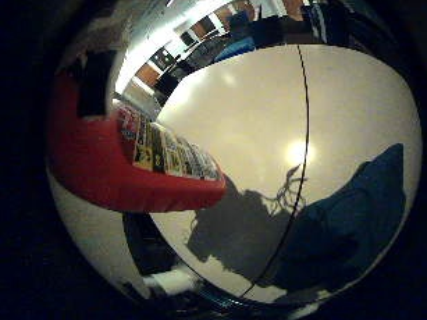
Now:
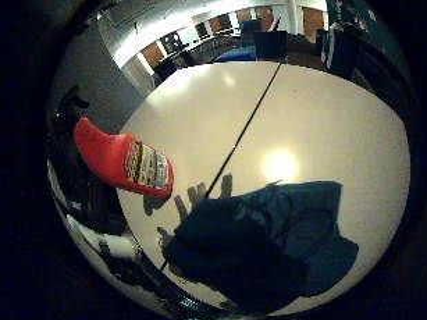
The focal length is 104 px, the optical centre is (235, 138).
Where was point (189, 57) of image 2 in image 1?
[187, 65]
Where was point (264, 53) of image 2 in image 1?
[262, 41]
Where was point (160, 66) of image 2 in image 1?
[159, 82]
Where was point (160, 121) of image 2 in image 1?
[190, 132]
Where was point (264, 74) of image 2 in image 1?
[291, 57]
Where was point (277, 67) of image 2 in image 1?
[297, 48]
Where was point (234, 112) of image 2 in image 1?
[286, 100]
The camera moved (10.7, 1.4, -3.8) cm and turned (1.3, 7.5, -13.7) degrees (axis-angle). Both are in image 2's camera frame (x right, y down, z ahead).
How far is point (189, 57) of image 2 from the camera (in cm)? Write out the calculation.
In image 1: (187, 65)
Lens distortion: too large to triangulate
Depth by eye ≈ 142.8 cm
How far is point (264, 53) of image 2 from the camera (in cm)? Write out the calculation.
In image 1: (262, 41)
Lens distortion: too large to triangulate
Depth by eye ≈ 107.3 cm
